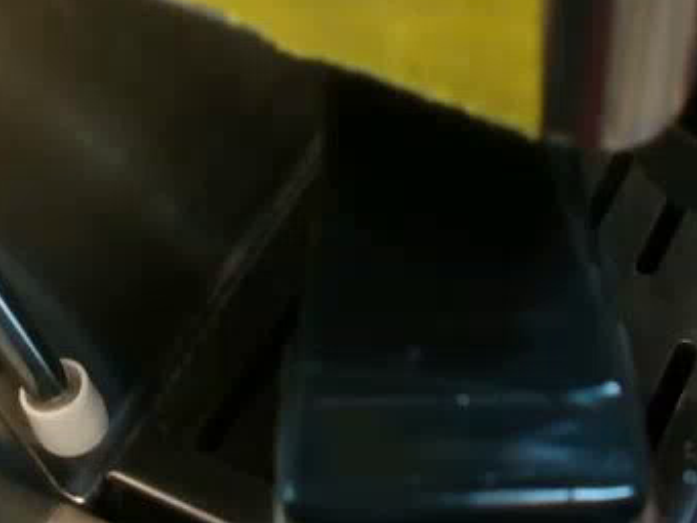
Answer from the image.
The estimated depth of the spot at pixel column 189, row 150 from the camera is 9.8 inches.
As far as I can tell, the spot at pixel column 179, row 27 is 9.1 inches from the camera.
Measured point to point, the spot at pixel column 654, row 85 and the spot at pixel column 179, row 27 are 7.0 inches apart.
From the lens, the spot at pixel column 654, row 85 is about 2.5 inches away.
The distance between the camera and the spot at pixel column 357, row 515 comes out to 3.8 inches.
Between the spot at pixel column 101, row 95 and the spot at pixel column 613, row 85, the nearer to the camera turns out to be the spot at pixel column 613, row 85.
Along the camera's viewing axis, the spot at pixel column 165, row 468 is 9.8 inches out.
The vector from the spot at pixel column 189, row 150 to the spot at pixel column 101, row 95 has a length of 1.3 inches.
